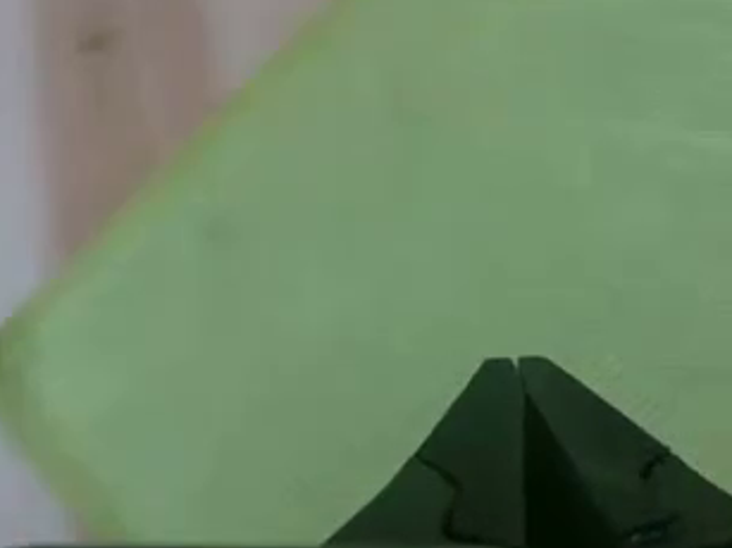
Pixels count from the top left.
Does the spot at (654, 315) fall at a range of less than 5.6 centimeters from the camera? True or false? false
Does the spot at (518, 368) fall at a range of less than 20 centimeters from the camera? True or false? true
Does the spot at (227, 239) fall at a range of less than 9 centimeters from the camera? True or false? false
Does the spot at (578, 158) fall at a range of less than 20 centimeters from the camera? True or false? true
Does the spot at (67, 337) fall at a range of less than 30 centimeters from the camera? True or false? true
